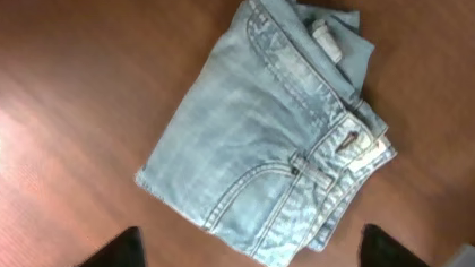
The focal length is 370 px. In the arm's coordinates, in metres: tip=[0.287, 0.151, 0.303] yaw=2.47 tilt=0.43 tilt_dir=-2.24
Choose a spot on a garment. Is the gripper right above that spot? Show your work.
Garment: at (273, 147)
Where the gripper would land: (253, 141)
Error right in the picture ~ 0.020 m
Error up in the picture ~ -0.006 m
Picture right, in the arm's axes = (cos(yaw), sin(yaw)) = (cos(2.47), sin(2.47)) = (-0.783, 0.622)
Picture up, in the arm's axes = (-sin(yaw), cos(yaw)) = (-0.622, -0.783)
Move = error right * picture right + error up * picture up = 0.020 * (-0.783, 0.622) + (-0.006) * (-0.622, -0.783) = (-0.012, 0.017) m
Goal = tip + move = (0.287, 0.151) + (-0.012, 0.017) = (0.275, 0.168) m
Length of the move = sqrt((-0.012)**2 + 0.017**2) = 0.021 m
Lined up (within 0.02 m)? 0.021 >= 0.02, so no
